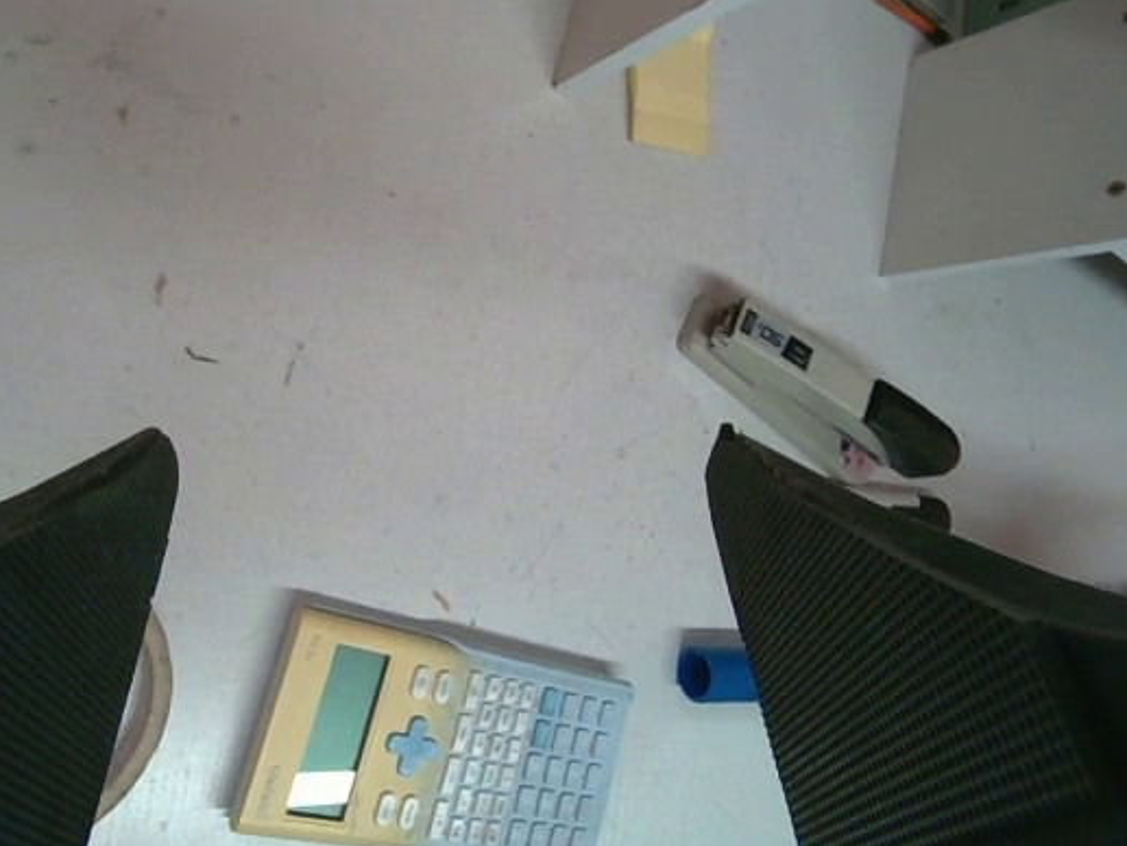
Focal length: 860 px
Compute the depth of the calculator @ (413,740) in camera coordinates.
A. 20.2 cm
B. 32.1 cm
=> B. 32.1 cm
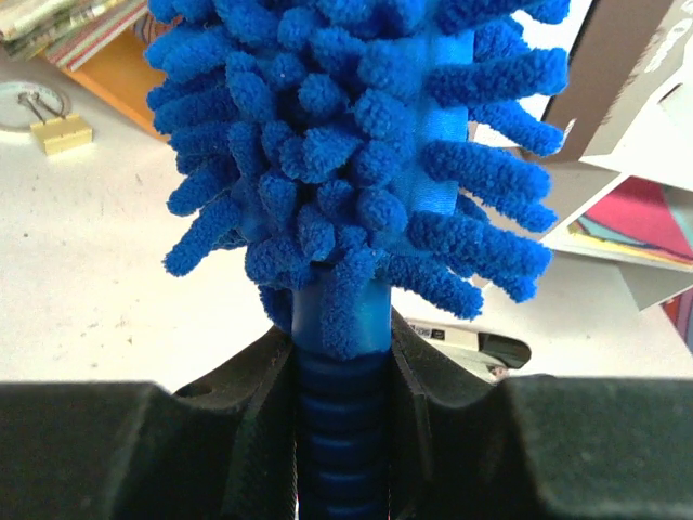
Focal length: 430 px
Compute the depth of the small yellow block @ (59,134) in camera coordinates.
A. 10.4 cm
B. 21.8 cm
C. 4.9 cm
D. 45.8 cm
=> D. 45.8 cm
